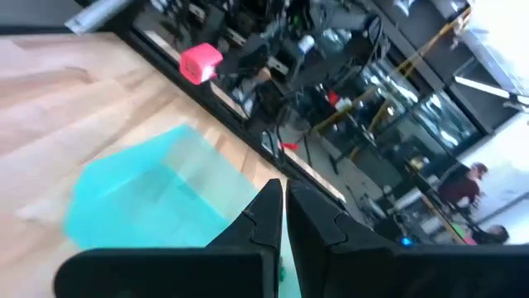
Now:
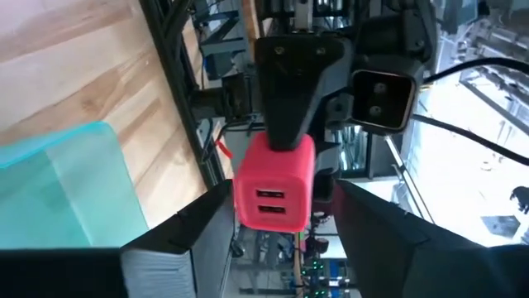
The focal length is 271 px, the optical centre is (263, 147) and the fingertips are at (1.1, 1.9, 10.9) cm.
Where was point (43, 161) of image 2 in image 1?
[172, 173]
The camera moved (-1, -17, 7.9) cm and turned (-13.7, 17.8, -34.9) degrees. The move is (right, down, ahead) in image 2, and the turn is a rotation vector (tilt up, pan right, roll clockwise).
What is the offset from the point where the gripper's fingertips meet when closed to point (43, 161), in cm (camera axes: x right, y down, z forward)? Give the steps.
Same point in image 1: (172, 173)
Lens distortion: small
With the camera's turn undone = (172, 173) rotated by (13.7, -17.8, 34.9) degrees = (87, 12)
Parallax in y = 12 − 161 = -149 px
Pixels from centre = 12 − 147 = -135 px
Depth = (focal length × move down − pixels from centre × move ahead) / parallax = (271 × (-17) − (-135) × 7.9) / (-149) = (-4607 − (-1066.5)) / (-149) = -3540.5 / (-149) = 23.8 cm
Right of the camera ≈ -19.6 cm
Down from the camera ≈ 1.3 cm
Offset = (right, down, depth) − fingertips = (-19.6, 1.3, 23.8) − (1.1, 1.9, 10.9) = (-20.7, -0.6, 12.9) cm
Would the fingertips close on that exact spot? no
